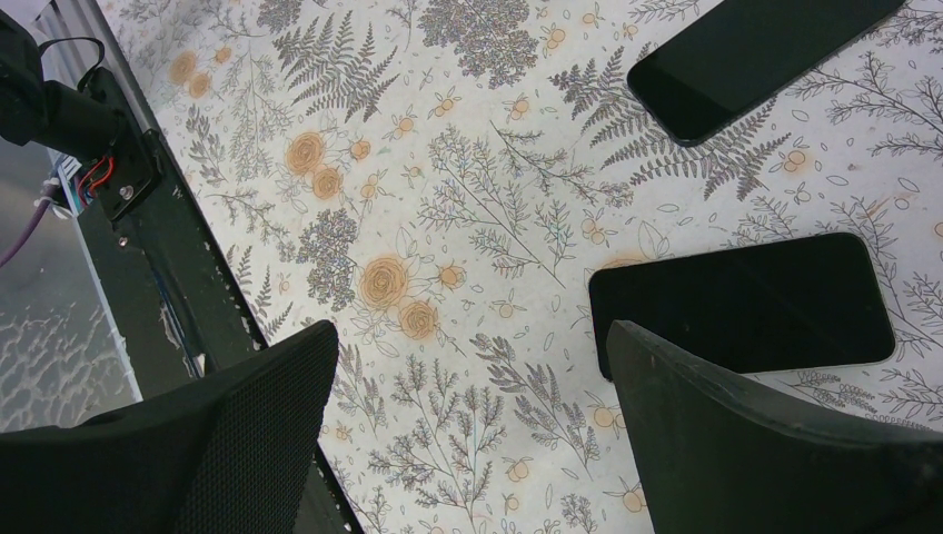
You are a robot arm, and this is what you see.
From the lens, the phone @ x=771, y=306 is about 259 millimeters away.
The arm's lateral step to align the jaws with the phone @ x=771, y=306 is 161 millimeters right.
